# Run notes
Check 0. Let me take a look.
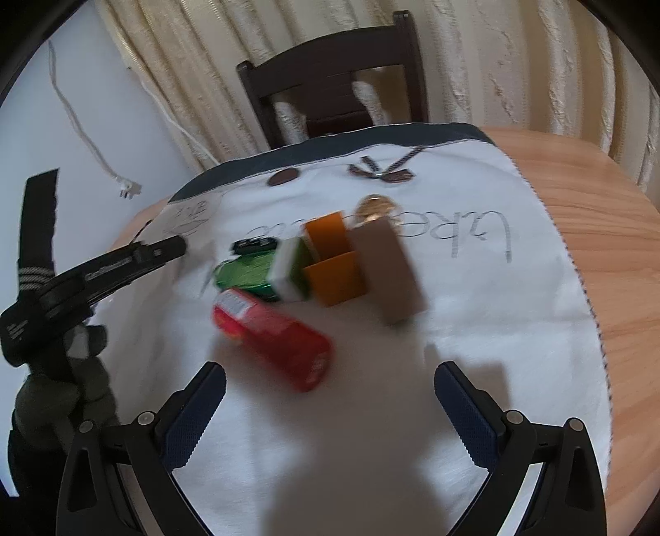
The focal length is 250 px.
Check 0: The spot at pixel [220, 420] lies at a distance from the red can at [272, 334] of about 71 millimeters.
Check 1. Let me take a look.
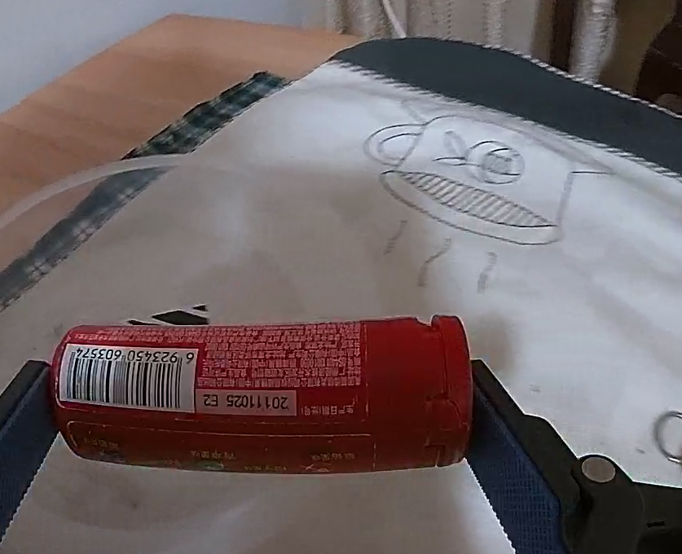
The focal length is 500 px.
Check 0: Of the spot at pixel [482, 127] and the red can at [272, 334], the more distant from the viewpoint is the spot at pixel [482, 127].
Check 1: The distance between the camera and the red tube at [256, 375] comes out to 96 millimeters.
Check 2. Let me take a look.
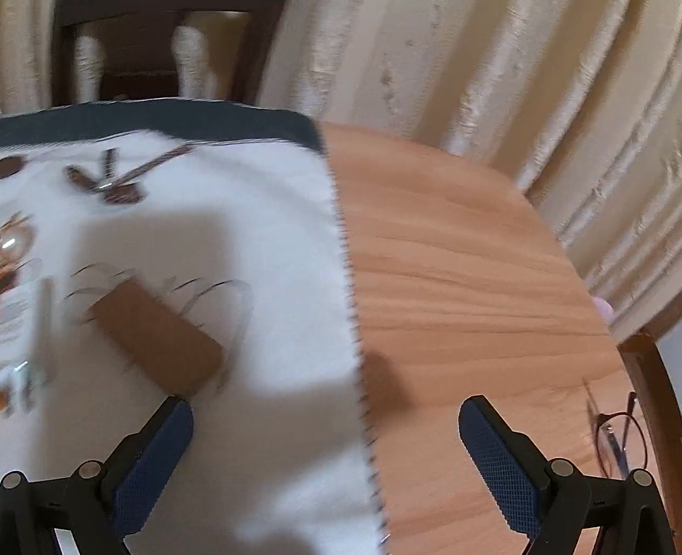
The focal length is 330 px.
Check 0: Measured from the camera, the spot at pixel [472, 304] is 135 millimeters away.
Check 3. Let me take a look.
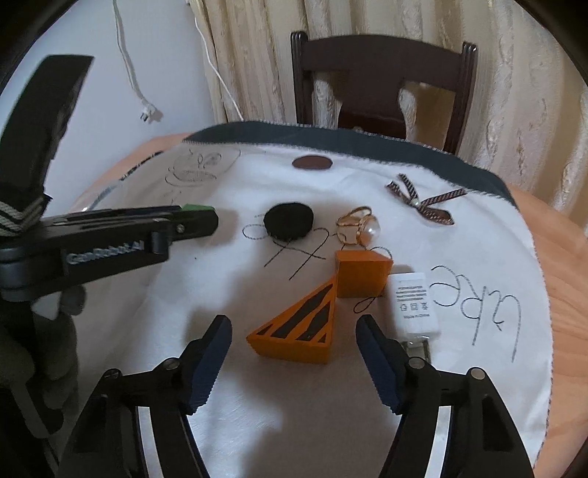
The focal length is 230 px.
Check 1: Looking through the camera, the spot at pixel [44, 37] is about 432 millimeters away.
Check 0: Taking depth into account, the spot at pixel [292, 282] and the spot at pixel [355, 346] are 57 millimeters apart.
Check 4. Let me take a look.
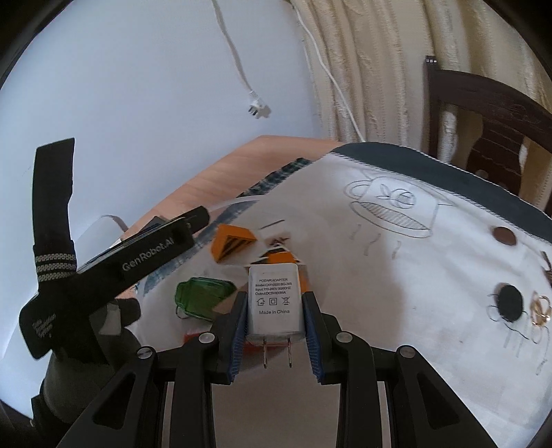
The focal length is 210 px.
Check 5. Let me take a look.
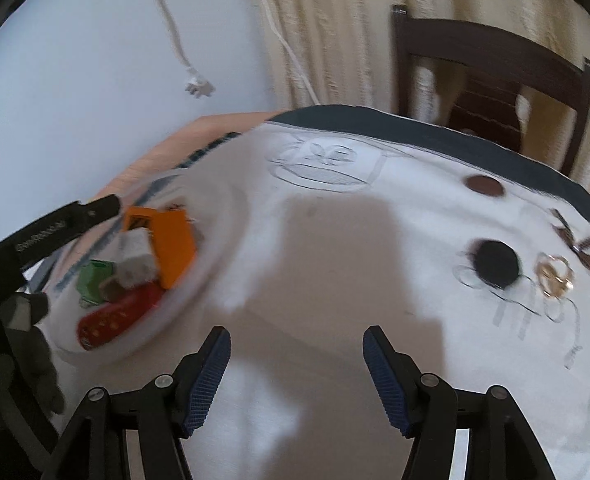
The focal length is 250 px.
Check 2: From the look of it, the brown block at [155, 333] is 122 millimeters from the camera.
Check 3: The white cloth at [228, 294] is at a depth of 153 millimeters.
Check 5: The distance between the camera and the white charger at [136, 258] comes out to 142 millimeters.
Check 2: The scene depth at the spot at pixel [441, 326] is 179 millimeters.
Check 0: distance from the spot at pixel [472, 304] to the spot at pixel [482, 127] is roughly 344 millimeters
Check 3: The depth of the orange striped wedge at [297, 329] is 100 millimeters.
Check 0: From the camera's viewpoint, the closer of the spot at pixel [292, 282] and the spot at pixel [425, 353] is the spot at pixel [425, 353].
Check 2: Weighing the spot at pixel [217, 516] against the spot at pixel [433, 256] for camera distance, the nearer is the spot at pixel [217, 516].
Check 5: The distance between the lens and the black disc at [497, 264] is 137 millimeters.
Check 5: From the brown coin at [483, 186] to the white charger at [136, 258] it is 296 millimeters.
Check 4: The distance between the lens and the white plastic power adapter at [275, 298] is 108 millimeters.
